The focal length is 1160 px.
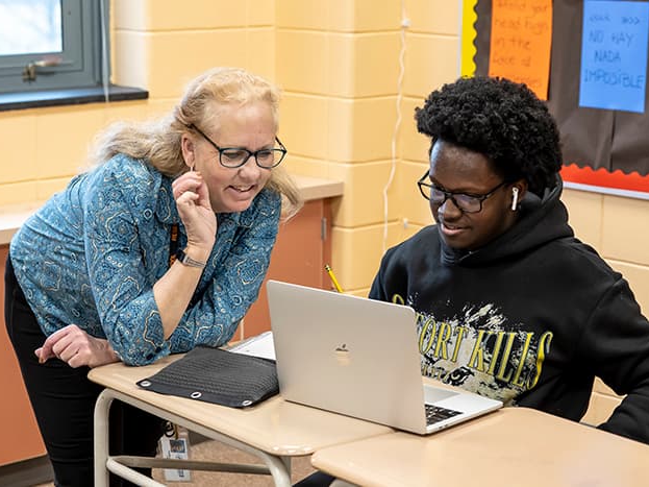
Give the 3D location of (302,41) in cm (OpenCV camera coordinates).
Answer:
(-7, -65, 377)

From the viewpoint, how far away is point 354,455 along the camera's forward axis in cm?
168

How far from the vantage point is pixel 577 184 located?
327cm

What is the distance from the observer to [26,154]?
10.9ft

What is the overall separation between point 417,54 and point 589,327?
189cm

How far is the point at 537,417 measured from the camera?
6.13 ft

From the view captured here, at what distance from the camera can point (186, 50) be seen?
3.60 metres

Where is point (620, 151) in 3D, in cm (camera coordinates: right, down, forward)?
(80, -25, 314)

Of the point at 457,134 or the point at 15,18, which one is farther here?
the point at 15,18

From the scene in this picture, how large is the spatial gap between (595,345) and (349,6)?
191 centimetres

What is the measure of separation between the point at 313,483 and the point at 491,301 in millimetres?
457

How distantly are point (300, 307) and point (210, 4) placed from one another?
199 centimetres

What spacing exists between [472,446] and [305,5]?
89.9 inches

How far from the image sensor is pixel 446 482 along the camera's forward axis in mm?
1587

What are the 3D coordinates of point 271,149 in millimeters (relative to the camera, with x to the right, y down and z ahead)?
(-96, -170, 2107)

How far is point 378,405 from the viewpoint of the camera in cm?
181

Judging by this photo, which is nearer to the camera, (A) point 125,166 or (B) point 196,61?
(A) point 125,166

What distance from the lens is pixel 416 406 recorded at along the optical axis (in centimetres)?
175

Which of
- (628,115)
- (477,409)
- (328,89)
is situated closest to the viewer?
(477,409)

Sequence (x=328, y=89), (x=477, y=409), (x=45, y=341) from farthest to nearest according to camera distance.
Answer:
1. (x=328, y=89)
2. (x=45, y=341)
3. (x=477, y=409)

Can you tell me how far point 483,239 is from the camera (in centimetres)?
208

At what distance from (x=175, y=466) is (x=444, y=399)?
0.61 m
